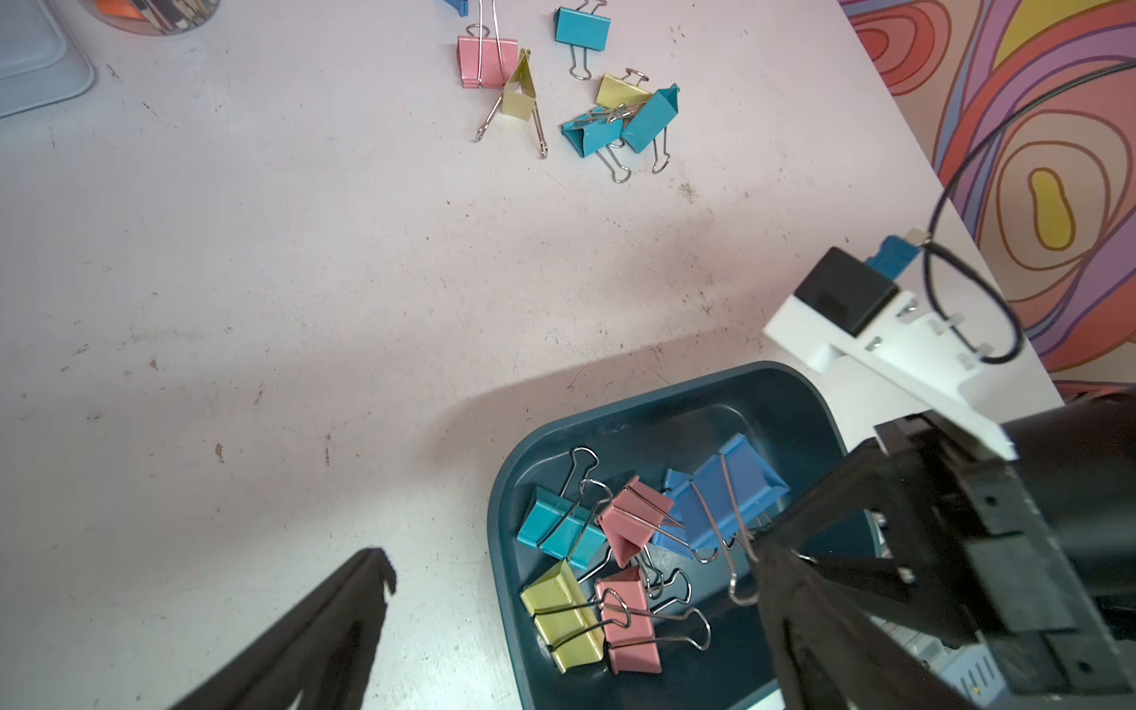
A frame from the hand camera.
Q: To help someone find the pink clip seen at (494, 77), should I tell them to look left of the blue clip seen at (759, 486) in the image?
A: yes
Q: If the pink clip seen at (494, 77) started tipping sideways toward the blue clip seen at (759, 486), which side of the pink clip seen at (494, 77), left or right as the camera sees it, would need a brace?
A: right
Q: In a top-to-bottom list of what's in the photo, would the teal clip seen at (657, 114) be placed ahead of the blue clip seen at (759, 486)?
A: yes
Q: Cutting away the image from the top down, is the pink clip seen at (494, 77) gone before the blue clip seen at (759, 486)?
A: yes
